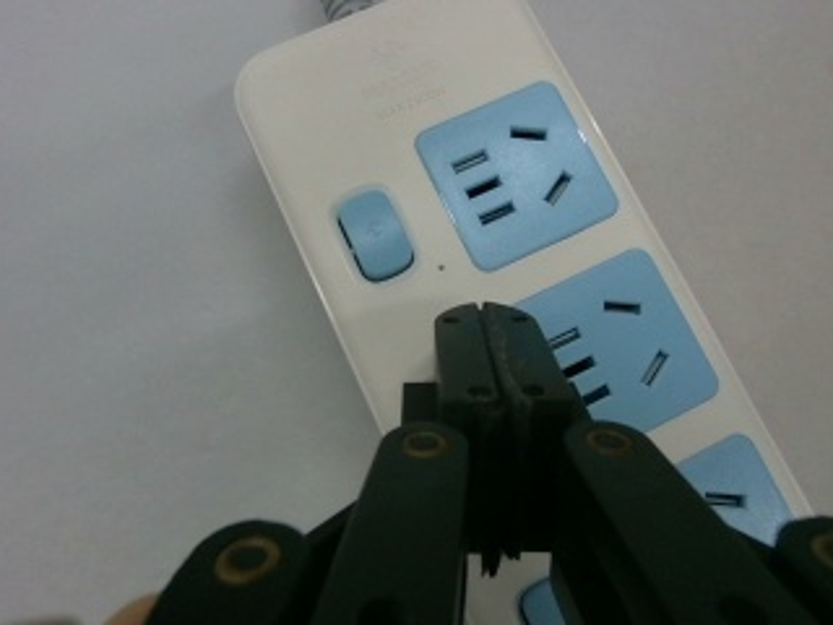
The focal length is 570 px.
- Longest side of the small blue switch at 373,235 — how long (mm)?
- 18mm
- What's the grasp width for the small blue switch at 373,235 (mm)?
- 12mm
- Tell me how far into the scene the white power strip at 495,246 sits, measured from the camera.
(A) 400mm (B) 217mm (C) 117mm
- (C)
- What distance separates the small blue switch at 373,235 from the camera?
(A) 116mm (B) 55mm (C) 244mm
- (A)
